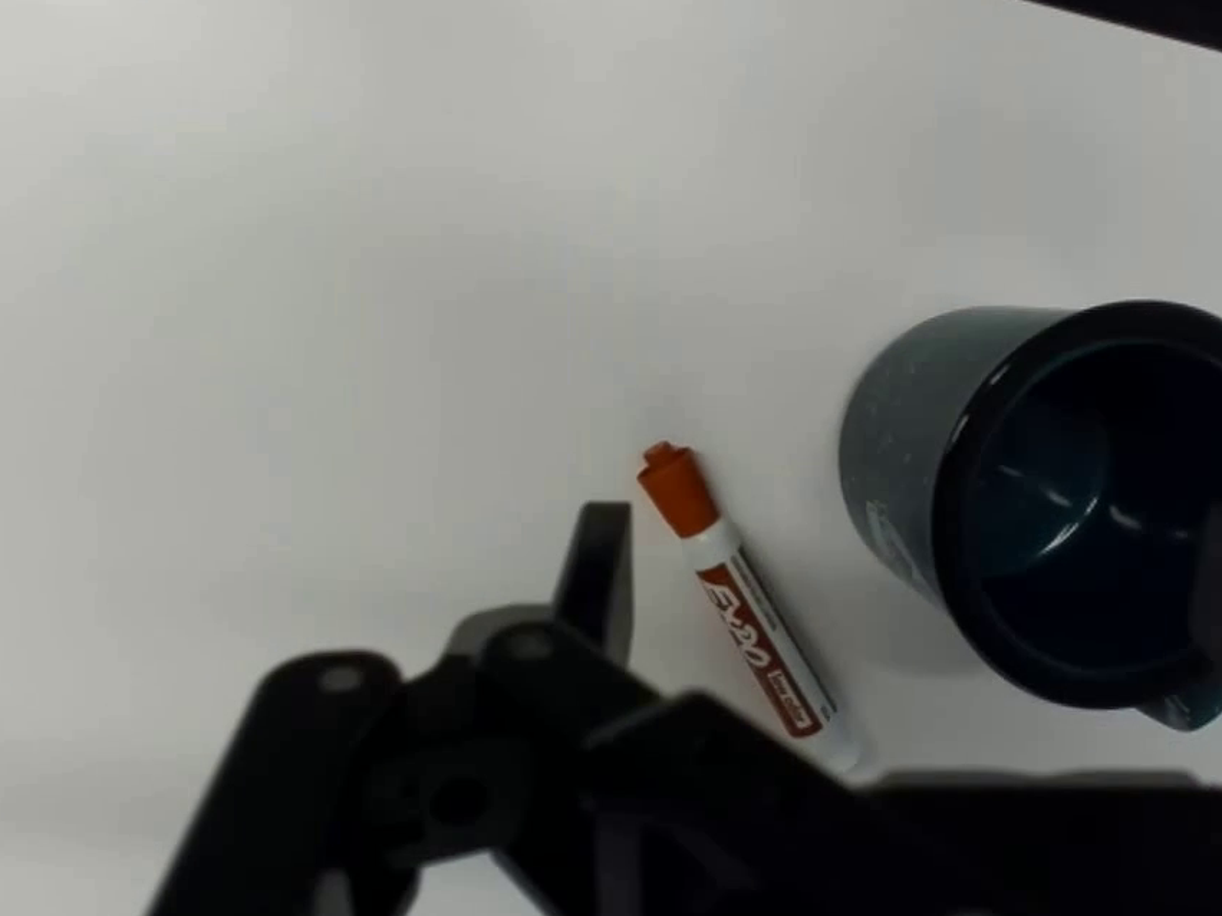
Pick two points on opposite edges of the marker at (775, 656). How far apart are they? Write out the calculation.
Actual size ≈ 12.4 cm
Edge pixels: (653, 447), (842, 769)
Apparent size = √((842 - 653)² + (769 - 447)²) = 373 px
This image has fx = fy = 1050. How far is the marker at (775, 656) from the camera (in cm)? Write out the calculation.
Distance from the camera = focal length × actual size / apparent size = 1050 × 12.4 / 373 = 34.9 cm
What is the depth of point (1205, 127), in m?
0.346
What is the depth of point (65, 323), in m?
0.290
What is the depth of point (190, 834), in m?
0.088
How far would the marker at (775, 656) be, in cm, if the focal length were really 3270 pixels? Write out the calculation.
Distance from the camera = focal length × actual size / apparent size = 3270 × 12.4 / 373 = 108.7 cm
